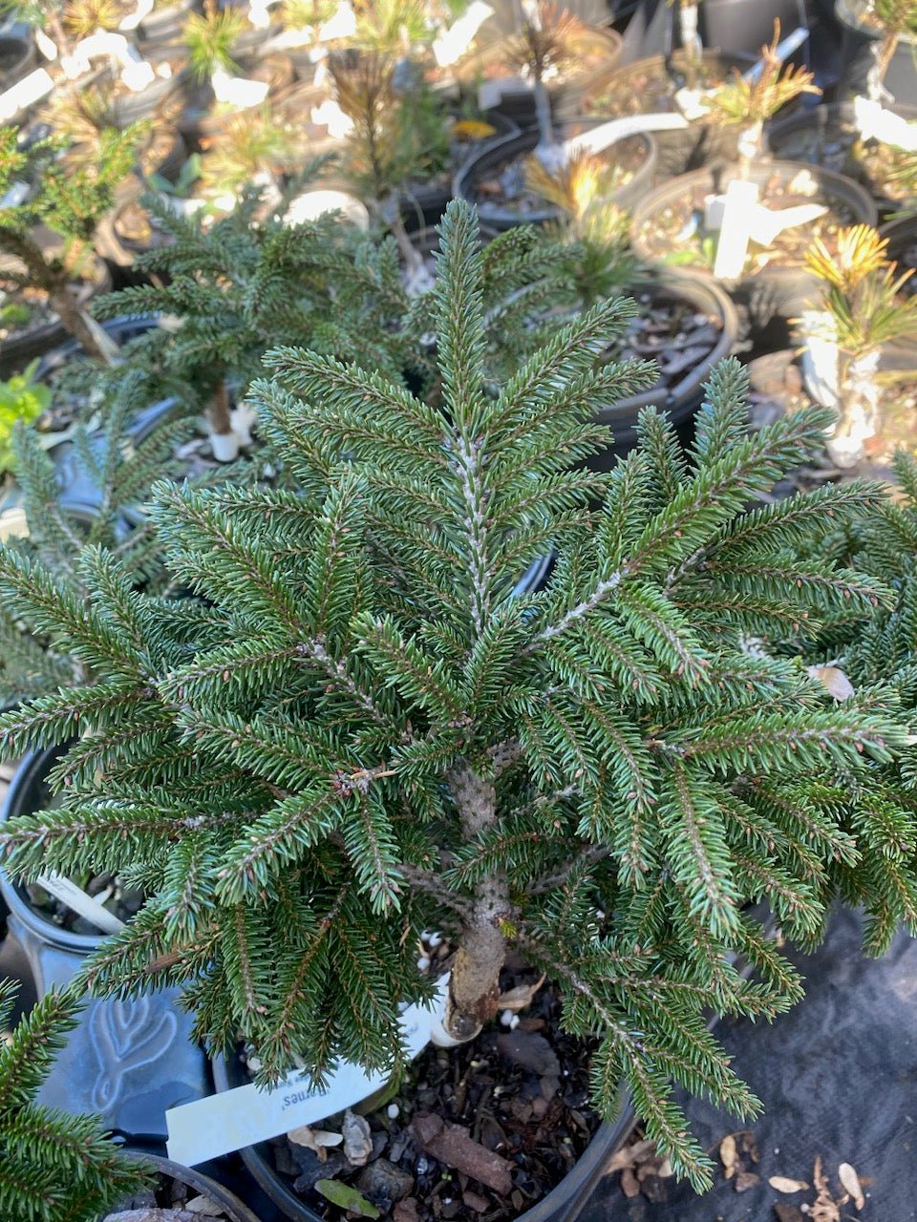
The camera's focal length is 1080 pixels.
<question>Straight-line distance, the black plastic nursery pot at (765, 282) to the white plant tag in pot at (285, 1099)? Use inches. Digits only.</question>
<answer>21</answer>
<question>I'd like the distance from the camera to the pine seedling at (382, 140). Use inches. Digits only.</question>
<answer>27</answer>
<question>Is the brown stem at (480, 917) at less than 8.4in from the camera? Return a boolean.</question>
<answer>false</answer>
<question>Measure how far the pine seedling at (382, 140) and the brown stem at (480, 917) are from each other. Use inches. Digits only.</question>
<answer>20</answer>
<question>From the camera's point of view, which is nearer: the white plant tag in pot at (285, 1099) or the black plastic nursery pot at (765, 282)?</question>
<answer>white plant tag in pot</answer>
